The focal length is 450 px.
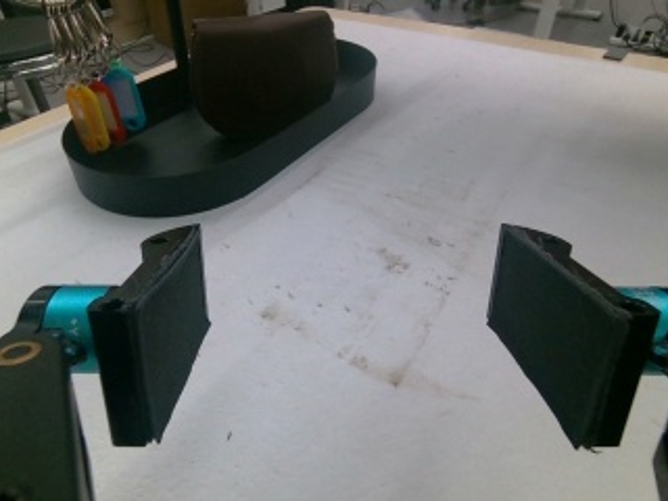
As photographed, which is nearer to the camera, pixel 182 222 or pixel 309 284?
pixel 309 284

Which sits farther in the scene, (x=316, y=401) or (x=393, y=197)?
(x=393, y=197)

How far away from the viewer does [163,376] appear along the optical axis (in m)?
0.081

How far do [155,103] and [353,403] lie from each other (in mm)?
317

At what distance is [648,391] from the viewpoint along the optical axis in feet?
0.650

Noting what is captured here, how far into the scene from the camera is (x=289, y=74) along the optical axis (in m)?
0.323

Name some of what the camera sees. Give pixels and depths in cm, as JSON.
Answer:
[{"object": "pouch", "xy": [266, 69], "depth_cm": 31.3}]

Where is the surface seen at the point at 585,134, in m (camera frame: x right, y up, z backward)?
(0.202, 0.093, -0.374)

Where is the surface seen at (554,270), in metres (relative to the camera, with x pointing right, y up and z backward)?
(0.041, -0.004, -0.087)

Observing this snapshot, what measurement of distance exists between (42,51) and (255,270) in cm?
96.6

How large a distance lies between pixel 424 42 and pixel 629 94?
22.6cm

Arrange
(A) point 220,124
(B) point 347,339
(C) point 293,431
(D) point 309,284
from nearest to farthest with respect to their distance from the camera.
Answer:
(C) point 293,431 < (B) point 347,339 < (D) point 309,284 < (A) point 220,124

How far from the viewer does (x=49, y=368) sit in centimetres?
6.2

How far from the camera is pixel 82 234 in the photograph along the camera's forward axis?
269 mm

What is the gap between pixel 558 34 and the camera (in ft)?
8.337

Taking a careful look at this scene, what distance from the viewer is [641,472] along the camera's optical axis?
0.172 m

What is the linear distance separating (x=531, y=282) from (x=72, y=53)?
31.4 cm

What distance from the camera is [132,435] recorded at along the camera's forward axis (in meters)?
0.075
